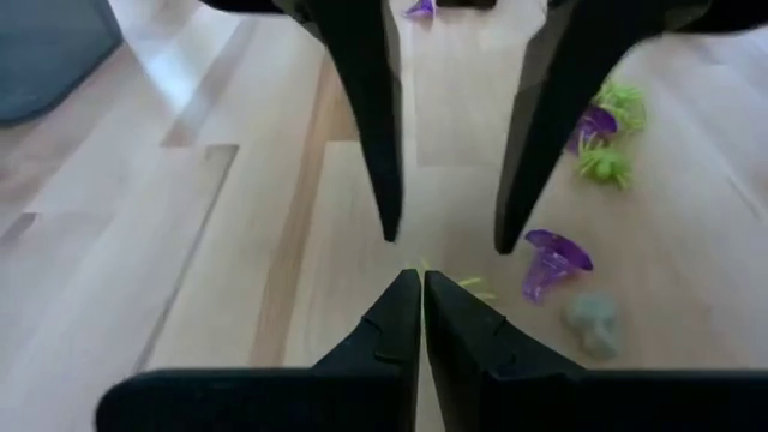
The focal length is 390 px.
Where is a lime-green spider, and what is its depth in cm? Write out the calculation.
Pixel: (604, 163)
Edges: (579, 152), (630, 173)
Span in pixels = √((630 - 579)² + (173 - 152)²) = 55 px
Actual span ≈ 2.2 cm
Depth = focal length · actual span / span in pixels = 390 · 2.2 / 55 = 15.6 cm
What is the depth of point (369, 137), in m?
0.111
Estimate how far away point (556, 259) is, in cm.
13.6
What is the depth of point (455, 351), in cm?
7.4
